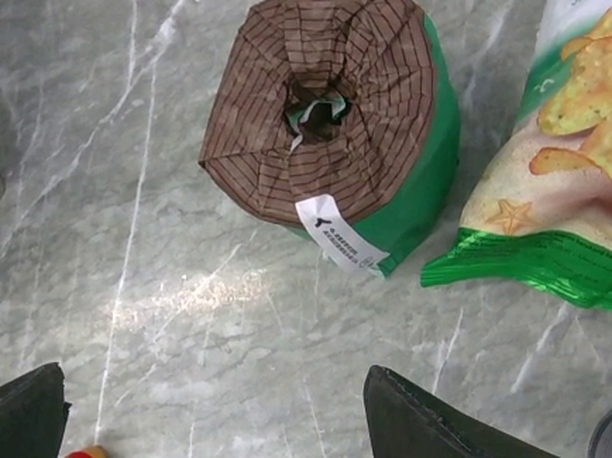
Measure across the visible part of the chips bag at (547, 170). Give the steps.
True size ≈ 15.0 cm
Edge pixels: (547, 3), (547, 291)
Apparent size = 291 - 3 = 288 px
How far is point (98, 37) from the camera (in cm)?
42.0
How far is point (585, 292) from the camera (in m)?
0.285
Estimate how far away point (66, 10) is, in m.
0.429
